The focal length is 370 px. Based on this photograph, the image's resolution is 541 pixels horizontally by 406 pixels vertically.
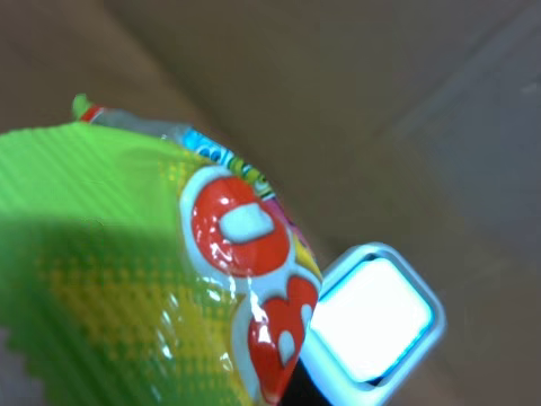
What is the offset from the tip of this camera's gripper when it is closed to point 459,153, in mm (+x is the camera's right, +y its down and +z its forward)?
(157, -74, 206)

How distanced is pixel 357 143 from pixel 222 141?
149 mm

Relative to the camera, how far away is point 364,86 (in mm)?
318

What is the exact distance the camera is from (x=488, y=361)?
366 mm

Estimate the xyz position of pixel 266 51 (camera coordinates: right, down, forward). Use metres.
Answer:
(-0.004, -0.149, 0.357)

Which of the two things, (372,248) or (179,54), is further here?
(179,54)

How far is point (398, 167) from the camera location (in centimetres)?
33.4

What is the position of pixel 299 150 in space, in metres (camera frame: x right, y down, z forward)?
(0.029, -0.055, 0.385)

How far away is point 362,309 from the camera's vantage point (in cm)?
27.4

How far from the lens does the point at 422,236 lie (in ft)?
1.144

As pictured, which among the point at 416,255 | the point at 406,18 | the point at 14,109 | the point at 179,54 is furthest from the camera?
the point at 179,54

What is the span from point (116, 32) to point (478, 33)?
1.230 feet

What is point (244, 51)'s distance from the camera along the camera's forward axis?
371 mm

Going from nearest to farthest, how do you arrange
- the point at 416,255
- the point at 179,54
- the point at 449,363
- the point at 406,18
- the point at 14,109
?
1. the point at 406,18
2. the point at 14,109
3. the point at 416,255
4. the point at 449,363
5. the point at 179,54

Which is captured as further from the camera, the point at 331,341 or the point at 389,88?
the point at 389,88

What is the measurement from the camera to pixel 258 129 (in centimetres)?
40.3

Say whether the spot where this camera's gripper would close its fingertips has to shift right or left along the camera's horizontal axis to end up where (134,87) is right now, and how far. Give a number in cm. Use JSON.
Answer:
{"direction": "left", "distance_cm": 14.1}

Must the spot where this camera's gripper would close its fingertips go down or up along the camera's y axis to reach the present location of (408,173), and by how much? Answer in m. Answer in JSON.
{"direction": "up", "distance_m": 0.061}

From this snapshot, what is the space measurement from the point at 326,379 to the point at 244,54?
1.001ft

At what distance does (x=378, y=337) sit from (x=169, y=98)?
1.039 feet

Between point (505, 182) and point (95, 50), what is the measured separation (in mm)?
415

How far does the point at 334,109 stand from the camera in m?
0.344

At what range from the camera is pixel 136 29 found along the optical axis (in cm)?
43.3

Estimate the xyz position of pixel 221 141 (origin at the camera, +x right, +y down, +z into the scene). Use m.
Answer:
(-0.055, -0.069, 0.406)

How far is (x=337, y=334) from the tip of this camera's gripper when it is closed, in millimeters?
186

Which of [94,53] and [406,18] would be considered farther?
[94,53]
